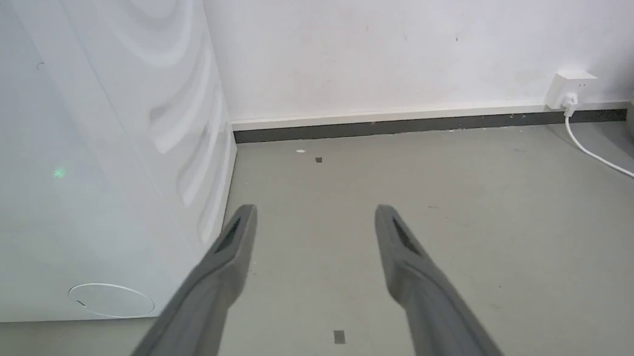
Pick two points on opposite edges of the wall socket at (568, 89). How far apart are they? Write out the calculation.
Real size ≈ 9.2 cm
Opposite edges: (553, 79), (582, 98)
Apparent size = √((582 - 553)² + (98 - 79)²) = 35 px
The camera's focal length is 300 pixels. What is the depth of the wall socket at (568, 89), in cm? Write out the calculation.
Distance from the camera = focal length × real size / apparent size = 300 × 9.2 / 35 = 78.9 cm
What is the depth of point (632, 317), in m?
0.456
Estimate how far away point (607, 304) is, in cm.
47.5
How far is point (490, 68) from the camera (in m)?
0.730
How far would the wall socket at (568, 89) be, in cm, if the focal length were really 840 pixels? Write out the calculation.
Distance from the camera = focal length × real size / apparent size = 840 × 9.2 / 35 = 220.8 cm
